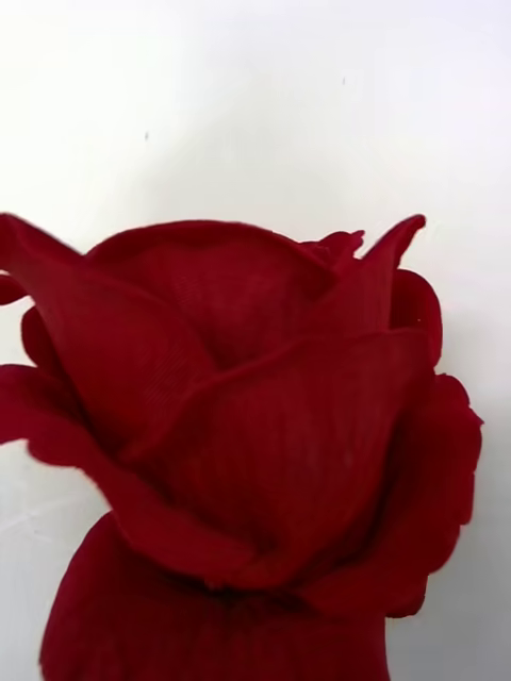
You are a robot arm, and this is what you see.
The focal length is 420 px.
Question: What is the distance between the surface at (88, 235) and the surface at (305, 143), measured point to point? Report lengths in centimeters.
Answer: 7.7cm

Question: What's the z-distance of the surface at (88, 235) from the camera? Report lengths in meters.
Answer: 0.136m

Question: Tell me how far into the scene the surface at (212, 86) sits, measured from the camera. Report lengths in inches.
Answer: 5.5in

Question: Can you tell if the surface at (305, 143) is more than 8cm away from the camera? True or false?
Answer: true

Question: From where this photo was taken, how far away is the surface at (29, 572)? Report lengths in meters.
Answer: 0.123m

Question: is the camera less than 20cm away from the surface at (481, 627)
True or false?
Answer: true

